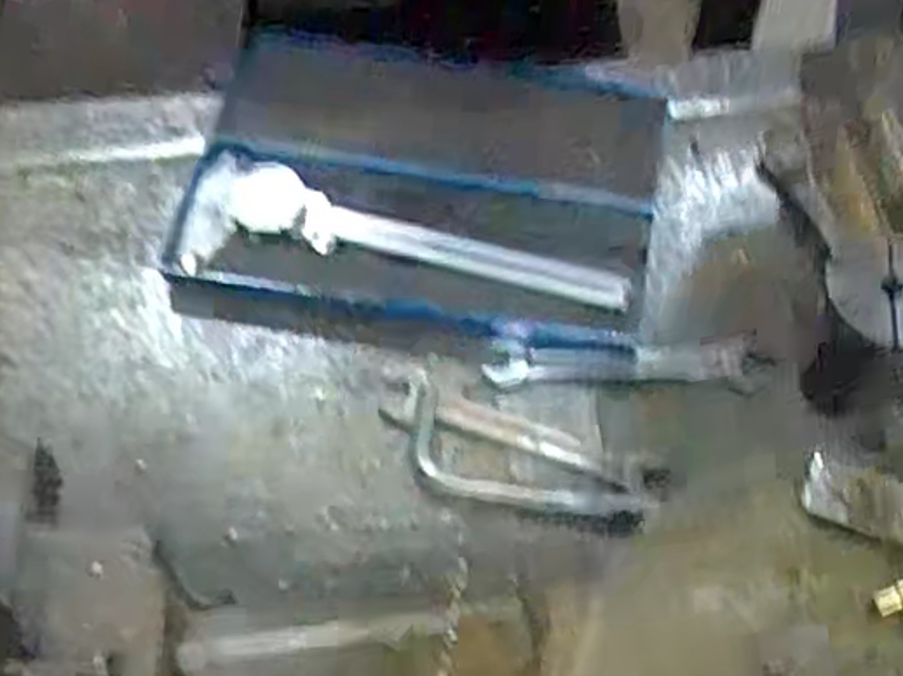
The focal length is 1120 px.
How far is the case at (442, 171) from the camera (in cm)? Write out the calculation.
Opposite edges: (190, 177), (649, 234)
True size across the view ~ 24.8 cm
Size in pixels = sqrt((649 - 190)**2 + (234 - 177)**2) = 463 px
Distance = focal length * true size / size in pixels = 1120 * 24.8 / 463 = 60.0 cm
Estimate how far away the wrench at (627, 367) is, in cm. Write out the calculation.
Opposite edges: (481, 366), (772, 362)
True size across the view ~ 14.6 cm
Size in pixels = sqrt((772 - 481)**2 + (366 - 362)**2) = 291 px
Distance = focal length * true size / size in pixels = 1120 * 14.6 / 291 = 56.2 cm
